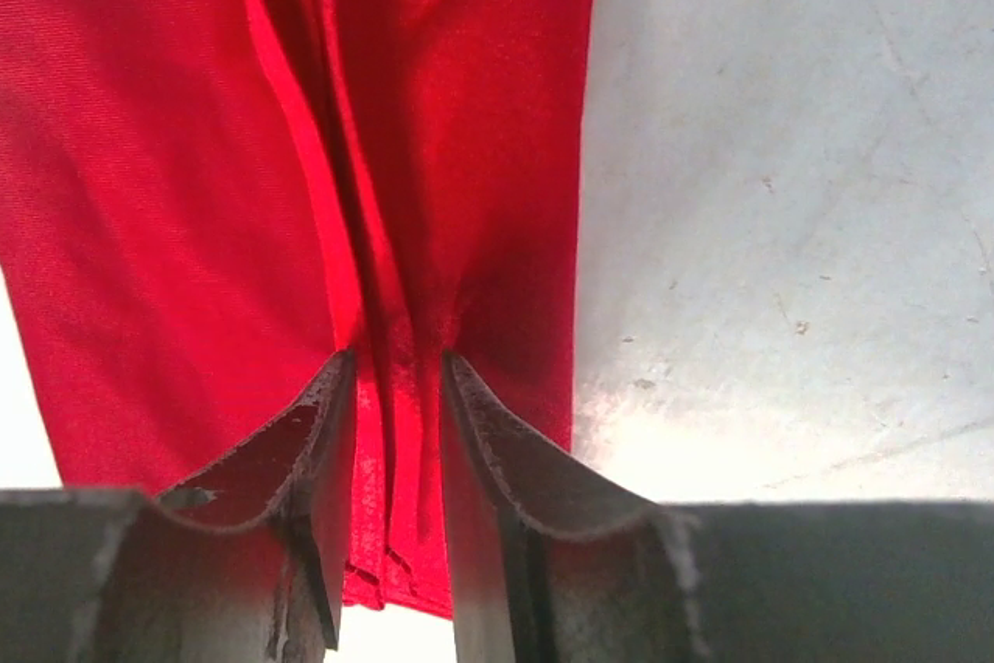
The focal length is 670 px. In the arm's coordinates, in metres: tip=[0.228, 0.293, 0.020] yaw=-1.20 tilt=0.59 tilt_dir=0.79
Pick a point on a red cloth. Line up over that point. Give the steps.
Red cloth: pixel (268, 94)
Spot straight below the gripper: (400, 359)
Offset right in the image ~ -0.028 m
Offset up in the image ~ 0.057 m
Image right, in the arm's axes = (cos(yaw), sin(yaw)) = (cos(-1.20), sin(-1.20)) = (0.362, -0.932)
Image up, in the arm's axes = (-sin(yaw), cos(yaw)) = (0.932, 0.362)
Move = offset right * image right + offset up * image up = -0.028 * (0.362, -0.932) + 0.057 * (0.932, 0.362) = (0.043, 0.047) m
Goal = tip + move = (0.228, 0.293) + (0.043, 0.047) = (0.271, 0.340) m
Length of the move = sqrt(0.043**2 + 0.047**2) = 0.064 m
Already lined up (within 0.02 m)? 0.064 >= 0.02, so no
